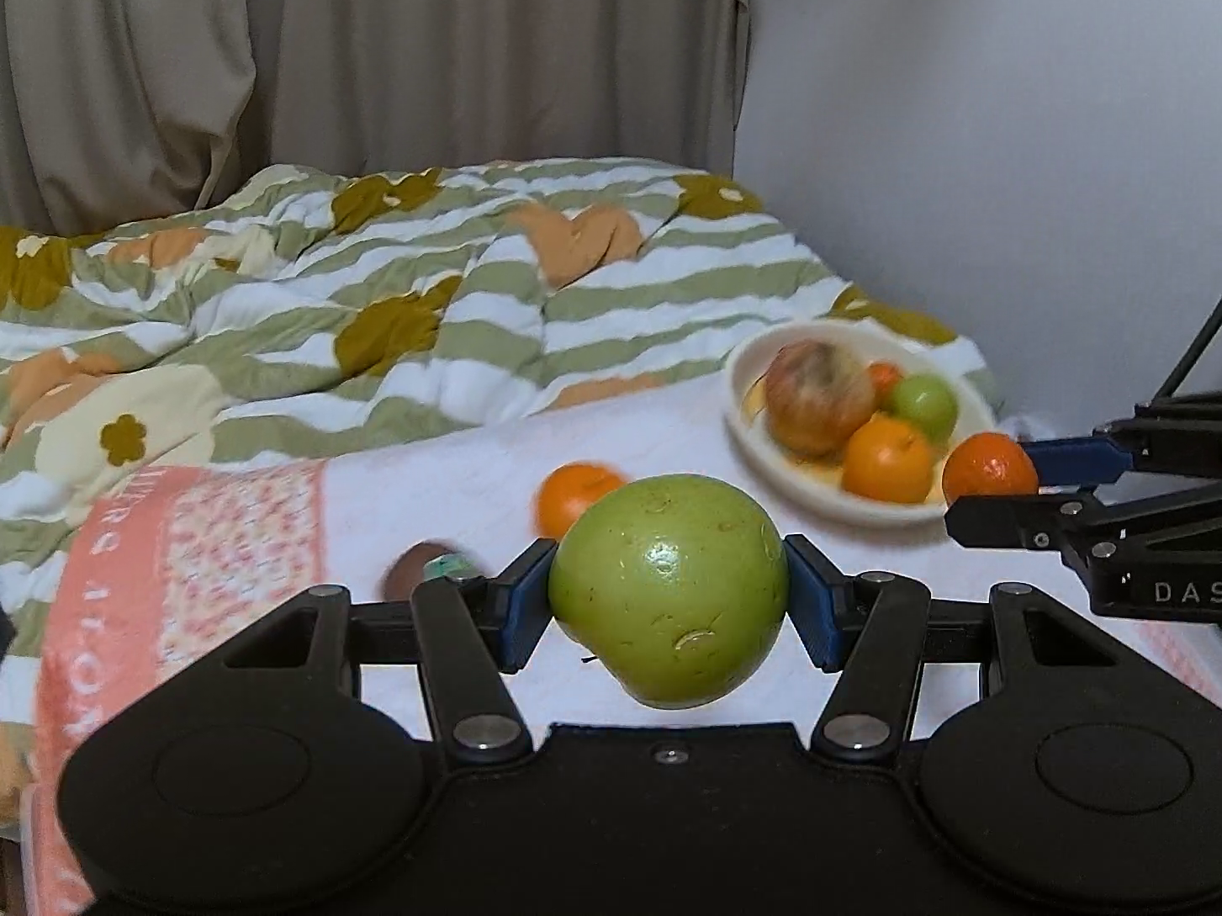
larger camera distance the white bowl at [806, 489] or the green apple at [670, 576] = the white bowl
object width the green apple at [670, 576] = 4.9 centimetres
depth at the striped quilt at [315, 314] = 75.1 centimetres
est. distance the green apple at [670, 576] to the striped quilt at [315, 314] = 81.2 centimetres
